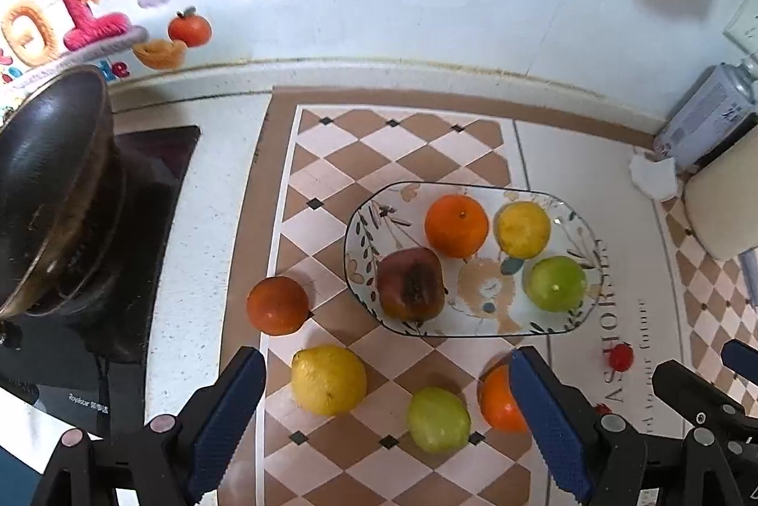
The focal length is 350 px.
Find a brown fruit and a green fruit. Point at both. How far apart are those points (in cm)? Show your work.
Brown fruit: pixel (410, 278), depth ≈ 27.9 cm
Green fruit: pixel (439, 419), depth ≈ 25.8 cm
Offset in the image plane ≈ 11.5 cm
Depth offset = 27.9 − 25.8 = 2.1 cm
Total distance = √(offset in the image plane² + depth offset²) = √(11.5² + 2.1²) = 11.7 cm
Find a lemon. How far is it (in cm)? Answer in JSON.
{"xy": [329, 377], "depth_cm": 25.6}
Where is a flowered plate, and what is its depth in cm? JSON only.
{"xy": [487, 301], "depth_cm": 33.7}
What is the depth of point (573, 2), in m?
0.29
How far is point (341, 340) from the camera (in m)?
0.32
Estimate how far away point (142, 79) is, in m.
0.38
